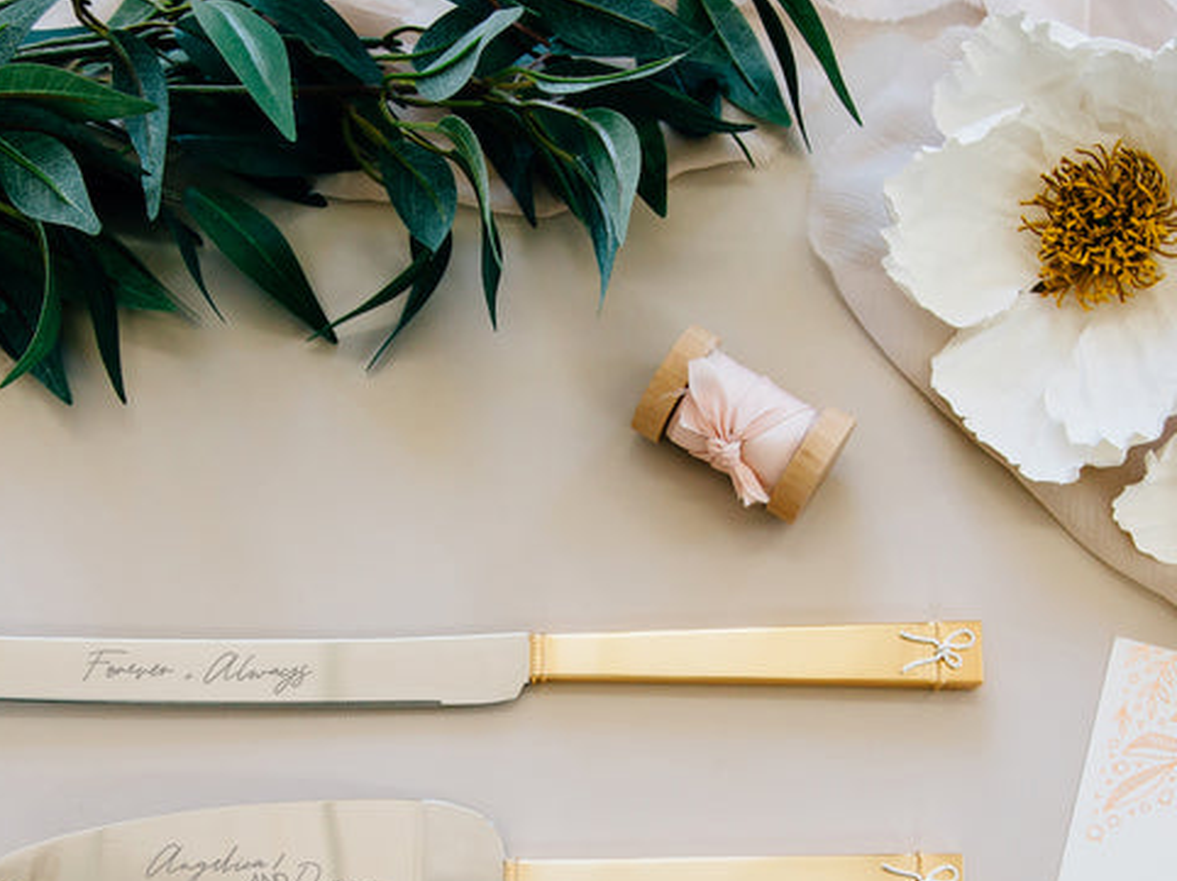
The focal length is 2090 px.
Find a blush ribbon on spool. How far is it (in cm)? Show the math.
Position in the image: (741, 425)
Edge pixels: (655, 372), (824, 477)
Apparent size = √((824 − 655)² + (477 − 372)²) = 199 px
True size ≈ 6.3 cm
Distance from the camera = focal length × true size ÷ apparent size = 2090 × 6.3 ÷ 199 = 66.2 cm
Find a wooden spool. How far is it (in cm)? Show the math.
Position in the image: (804, 452)
Edge pixels: (653, 374), (829, 472)
Apparent size = √((829 − 653)² + (472 − 374)²) = 201 px
True size ≈ 6.4 cm
Distance from the camera = focal length × true size ÷ apparent size = 2090 × 6.4 ÷ 201 = 66.5 cm
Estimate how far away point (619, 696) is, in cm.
68.1
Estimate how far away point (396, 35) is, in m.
0.674
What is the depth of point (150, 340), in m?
0.705
